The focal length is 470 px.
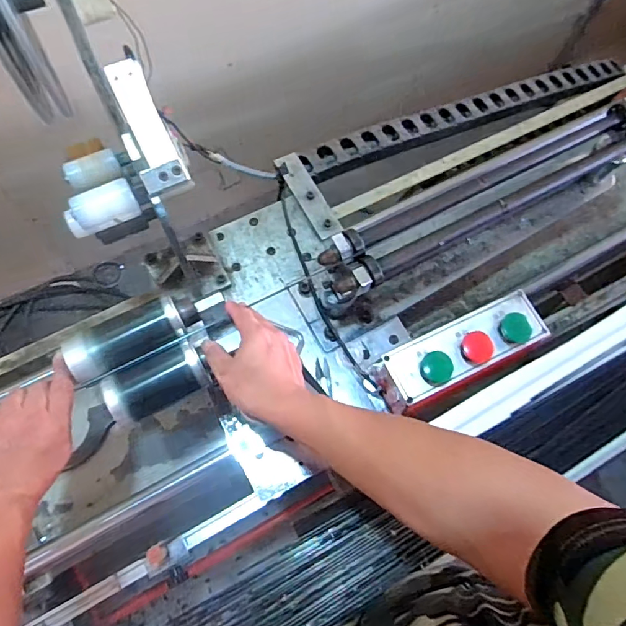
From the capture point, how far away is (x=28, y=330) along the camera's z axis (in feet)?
4.737

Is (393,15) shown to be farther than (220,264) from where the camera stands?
Yes

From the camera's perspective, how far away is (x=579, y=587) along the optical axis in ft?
0.814

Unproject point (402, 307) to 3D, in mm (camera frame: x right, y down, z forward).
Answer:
(134, -9, 712)

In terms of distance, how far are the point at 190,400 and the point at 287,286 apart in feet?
0.756

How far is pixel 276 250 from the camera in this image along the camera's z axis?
2.430 ft

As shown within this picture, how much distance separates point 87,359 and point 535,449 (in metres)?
0.615

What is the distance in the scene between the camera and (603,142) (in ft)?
2.378

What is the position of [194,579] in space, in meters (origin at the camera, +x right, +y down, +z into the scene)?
(-0.314, 0.704, 1.255)

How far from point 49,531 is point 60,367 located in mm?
330

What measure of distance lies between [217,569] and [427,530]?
1.112m

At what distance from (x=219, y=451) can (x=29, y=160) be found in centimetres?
83.7

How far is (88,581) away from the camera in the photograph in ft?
3.538

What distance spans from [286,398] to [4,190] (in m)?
1.000

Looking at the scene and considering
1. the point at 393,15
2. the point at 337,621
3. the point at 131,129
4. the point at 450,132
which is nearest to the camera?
the point at 131,129

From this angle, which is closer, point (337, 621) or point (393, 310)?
point (337, 621)

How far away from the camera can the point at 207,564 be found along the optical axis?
48.51 inches

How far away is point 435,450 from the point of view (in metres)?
0.350

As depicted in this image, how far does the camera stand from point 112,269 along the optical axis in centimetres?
148.1

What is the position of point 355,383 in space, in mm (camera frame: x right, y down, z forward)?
(60, 100, 671)

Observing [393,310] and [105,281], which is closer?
[393,310]

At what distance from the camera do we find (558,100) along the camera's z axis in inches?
39.72

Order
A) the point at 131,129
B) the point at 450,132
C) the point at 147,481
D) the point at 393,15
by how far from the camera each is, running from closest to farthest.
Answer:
the point at 131,129 < the point at 147,481 < the point at 450,132 < the point at 393,15
